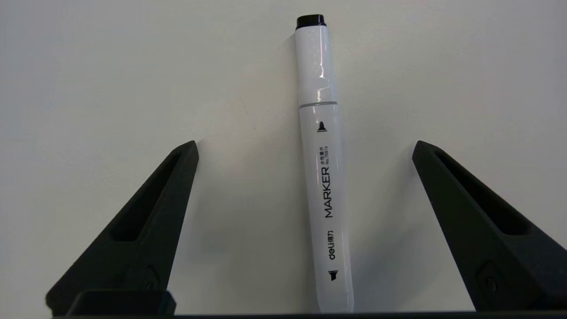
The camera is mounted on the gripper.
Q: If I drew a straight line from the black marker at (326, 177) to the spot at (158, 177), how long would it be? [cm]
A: 6.2 centimeters.
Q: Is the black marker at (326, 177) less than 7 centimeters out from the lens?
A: No.
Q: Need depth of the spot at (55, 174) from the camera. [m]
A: 0.130 meters.
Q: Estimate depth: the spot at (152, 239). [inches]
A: 3.0 inches.
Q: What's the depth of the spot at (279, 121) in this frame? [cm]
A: 13.0 centimeters.
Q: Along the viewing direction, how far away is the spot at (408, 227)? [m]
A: 0.130 meters.
